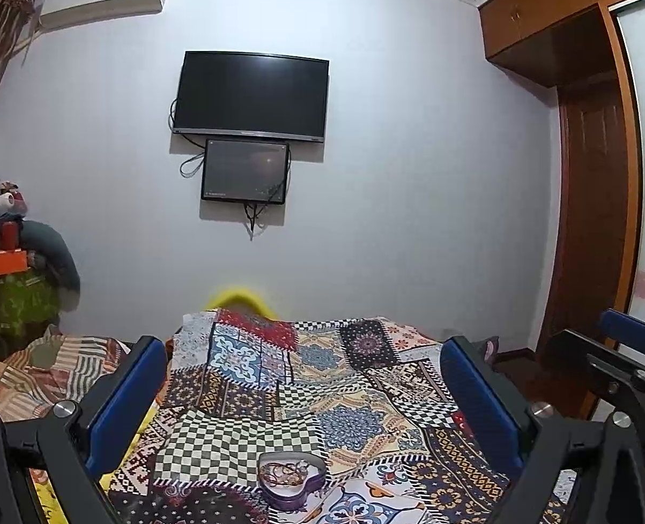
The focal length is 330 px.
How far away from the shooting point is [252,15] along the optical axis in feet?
4.48

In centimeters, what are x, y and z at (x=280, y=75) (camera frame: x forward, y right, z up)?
(140.4, -19.6, 90.0)

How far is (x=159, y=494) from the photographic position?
1.124ft

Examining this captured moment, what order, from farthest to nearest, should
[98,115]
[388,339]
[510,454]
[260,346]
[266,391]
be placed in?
[98,115] > [388,339] > [260,346] > [266,391] > [510,454]

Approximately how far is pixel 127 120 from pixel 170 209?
1.758 feet

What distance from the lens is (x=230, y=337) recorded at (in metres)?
0.80

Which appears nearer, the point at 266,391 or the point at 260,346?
the point at 266,391

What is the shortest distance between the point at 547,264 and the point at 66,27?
3571mm

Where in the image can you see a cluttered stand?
(8, 276)

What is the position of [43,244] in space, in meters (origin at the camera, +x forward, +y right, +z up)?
(1.138, -1.307, 0.064)

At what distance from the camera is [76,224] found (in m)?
1.37

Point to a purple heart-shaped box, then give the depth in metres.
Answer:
(291,480), 0.388 metres

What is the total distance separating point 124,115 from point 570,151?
2767 millimetres

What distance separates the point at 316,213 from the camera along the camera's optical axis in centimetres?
163.2

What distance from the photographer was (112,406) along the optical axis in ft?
0.25

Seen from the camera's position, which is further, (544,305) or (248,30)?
(544,305)

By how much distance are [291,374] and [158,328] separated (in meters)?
1.11

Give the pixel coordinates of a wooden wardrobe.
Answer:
(587, 195)

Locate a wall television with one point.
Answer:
(251, 96)

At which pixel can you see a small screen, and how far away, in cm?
(245, 171), 145.7 cm

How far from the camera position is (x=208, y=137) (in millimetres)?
1405

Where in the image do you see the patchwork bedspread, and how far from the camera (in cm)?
(357, 383), 69.7 cm

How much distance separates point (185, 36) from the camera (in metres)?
1.32
